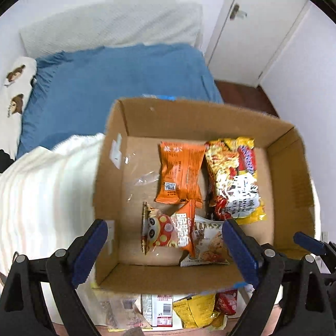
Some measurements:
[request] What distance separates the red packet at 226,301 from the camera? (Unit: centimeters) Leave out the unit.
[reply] 20
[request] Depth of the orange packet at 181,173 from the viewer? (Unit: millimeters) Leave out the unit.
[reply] 239
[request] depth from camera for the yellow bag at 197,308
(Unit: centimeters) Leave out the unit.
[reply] 18
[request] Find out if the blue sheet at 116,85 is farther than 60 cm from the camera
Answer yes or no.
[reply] yes
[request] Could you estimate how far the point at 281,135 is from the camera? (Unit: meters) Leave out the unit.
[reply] 0.25
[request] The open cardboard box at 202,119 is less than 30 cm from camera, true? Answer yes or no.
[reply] yes
